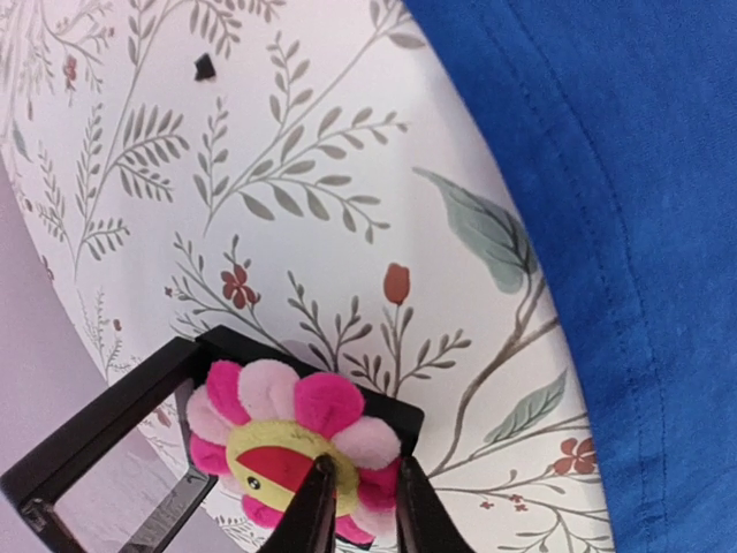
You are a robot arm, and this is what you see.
How much further from the lens than the point at (296,429) is the point at (30,319) (m)? Tell me briefly.
Answer: My estimate is 0.081 m.
How much further from the lens than the point at (545,470) is the point at (113,360) (m)? Tell me briefly.
Answer: My estimate is 0.066 m.
Is the point at (525,463) at less than 0.06 m from the camera?
Answer: No
Compute the depth of the point at (351,484) in camera coordinates. Answer in m. Tell me briefly.
Answer: Roughly 0.088 m from the viewpoint.
